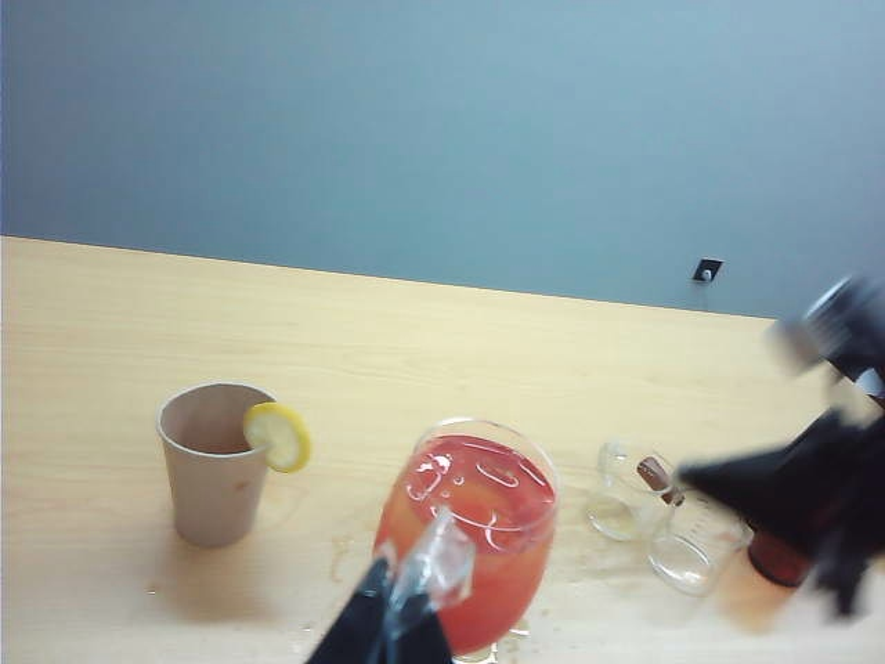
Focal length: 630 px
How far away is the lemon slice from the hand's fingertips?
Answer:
roughly 12 inches
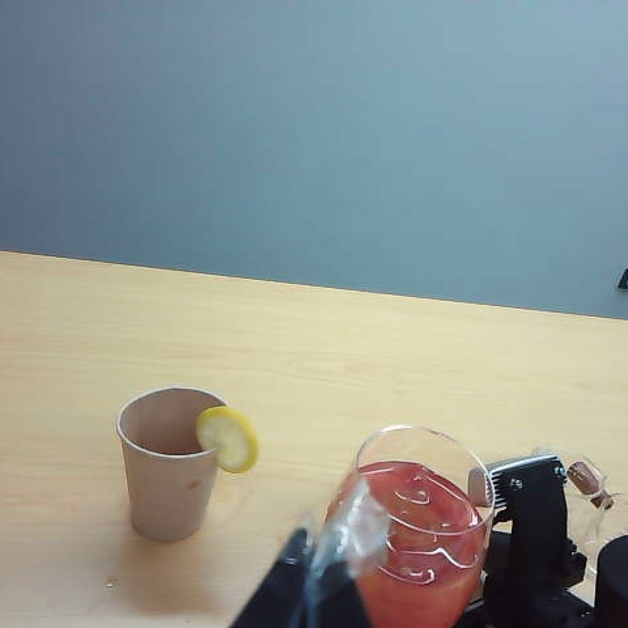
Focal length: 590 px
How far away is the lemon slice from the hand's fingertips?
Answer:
roughly 12 inches
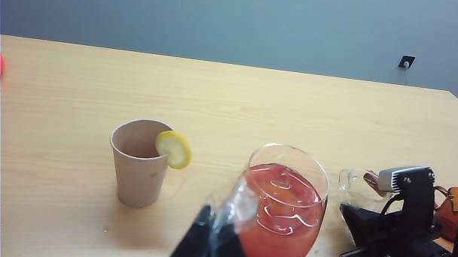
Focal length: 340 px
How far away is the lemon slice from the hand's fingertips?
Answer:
roughly 12 inches
